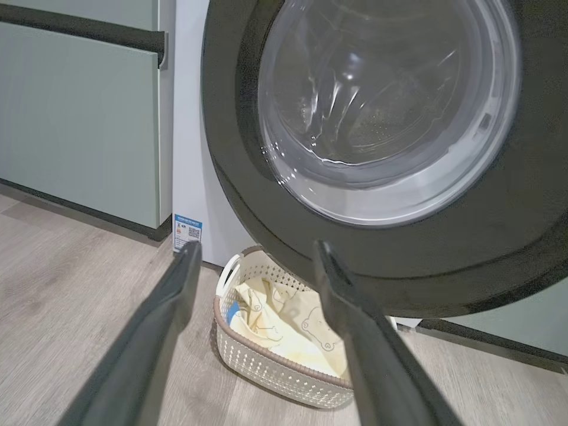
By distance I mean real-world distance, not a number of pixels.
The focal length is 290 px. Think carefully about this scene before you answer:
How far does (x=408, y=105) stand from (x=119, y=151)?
54.2cm

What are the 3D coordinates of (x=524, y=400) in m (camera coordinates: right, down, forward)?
(0.517, 0.403, 0.640)

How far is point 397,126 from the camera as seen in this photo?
0.47 m

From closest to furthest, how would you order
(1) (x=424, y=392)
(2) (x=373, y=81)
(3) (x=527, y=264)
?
(1) (x=424, y=392)
(3) (x=527, y=264)
(2) (x=373, y=81)

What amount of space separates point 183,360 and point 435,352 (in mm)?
553

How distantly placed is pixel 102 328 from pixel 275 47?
61.3 cm

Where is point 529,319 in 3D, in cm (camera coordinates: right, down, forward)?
(49.5, 21.5, 61.0)

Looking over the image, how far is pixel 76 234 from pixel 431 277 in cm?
82.9

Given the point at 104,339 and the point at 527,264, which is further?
the point at 104,339

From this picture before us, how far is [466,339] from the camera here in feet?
2.38

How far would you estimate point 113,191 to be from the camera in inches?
24.88

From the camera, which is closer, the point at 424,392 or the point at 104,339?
the point at 424,392

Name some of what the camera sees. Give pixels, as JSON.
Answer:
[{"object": "door", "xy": [532, 196]}]

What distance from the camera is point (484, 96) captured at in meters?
0.40

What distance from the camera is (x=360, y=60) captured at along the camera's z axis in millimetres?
428

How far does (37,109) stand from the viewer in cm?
54.0

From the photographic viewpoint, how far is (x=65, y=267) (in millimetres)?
641

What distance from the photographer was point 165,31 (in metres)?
0.43
